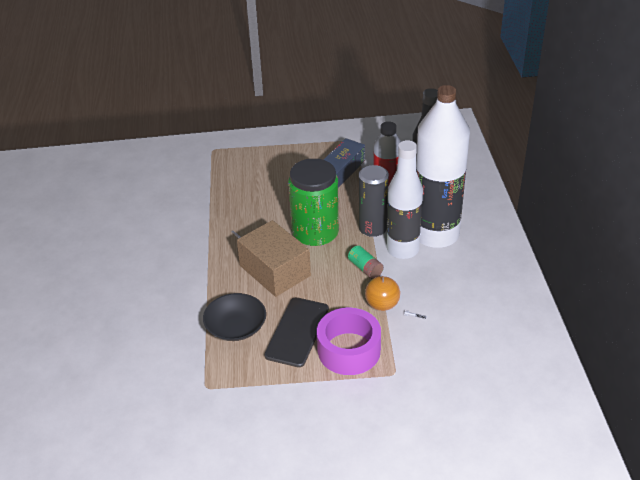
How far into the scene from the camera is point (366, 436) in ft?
4.49

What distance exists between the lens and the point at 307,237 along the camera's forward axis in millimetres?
1665

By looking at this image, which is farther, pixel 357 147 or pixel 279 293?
pixel 357 147

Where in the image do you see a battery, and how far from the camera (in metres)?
(365, 262), 1.606 metres

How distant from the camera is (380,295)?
1522 millimetres

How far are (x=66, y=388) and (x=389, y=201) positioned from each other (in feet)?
2.04

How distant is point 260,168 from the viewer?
1.86m

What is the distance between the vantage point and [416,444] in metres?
1.36

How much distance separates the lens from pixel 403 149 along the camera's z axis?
4.965 ft

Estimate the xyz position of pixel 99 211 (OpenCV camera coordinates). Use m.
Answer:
(-0.430, -0.056, 1.777)

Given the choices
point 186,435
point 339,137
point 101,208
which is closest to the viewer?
point 186,435

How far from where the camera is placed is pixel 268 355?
148.1cm

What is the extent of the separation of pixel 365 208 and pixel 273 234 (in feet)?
0.58

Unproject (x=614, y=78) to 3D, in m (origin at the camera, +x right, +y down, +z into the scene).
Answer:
(0.509, -0.279, 1.576)

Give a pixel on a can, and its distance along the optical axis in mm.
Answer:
(373, 200), 1634 mm

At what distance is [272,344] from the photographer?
1.50 meters

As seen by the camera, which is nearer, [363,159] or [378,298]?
[378,298]

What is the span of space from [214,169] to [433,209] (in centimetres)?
49.5

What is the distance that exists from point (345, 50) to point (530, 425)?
8.851ft
